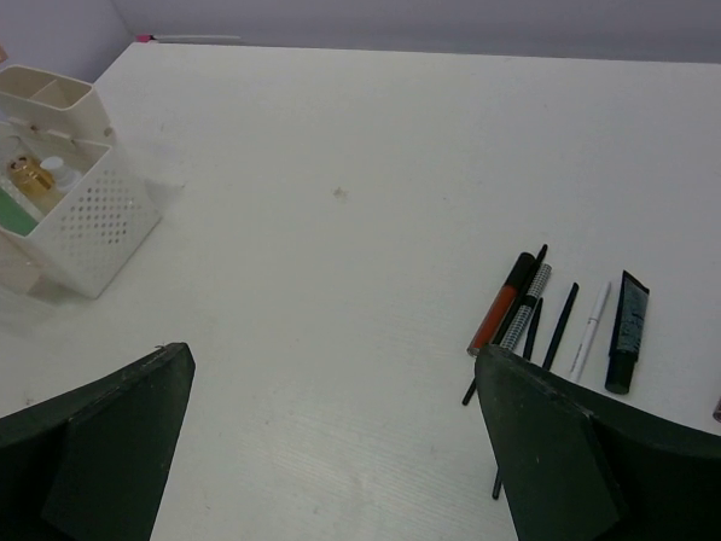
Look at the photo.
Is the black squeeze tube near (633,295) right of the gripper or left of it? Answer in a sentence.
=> Relative to the gripper, the black squeeze tube near (633,295) is on the right.
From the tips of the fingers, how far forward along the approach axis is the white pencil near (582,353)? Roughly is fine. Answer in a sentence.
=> Depth-wise, along the approach, the white pencil near (582,353) lies in front of the fingers by 0.11 m.
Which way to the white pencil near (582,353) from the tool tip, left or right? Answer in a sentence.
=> To line up with the white pencil near (582,353), the gripper must shift right.
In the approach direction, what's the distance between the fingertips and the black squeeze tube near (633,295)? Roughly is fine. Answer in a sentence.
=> Along where the gripper points, the separation between its tips and the black squeeze tube near (633,295) is 0.15 m.
